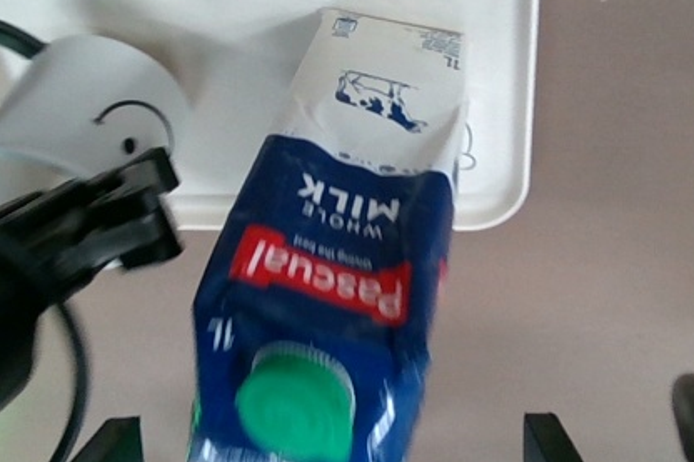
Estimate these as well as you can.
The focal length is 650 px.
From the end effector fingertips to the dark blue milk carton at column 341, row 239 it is 64mm.
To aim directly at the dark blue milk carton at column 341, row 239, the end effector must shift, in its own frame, up.
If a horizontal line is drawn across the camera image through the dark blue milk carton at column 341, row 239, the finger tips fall below it.
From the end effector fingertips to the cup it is 196mm.
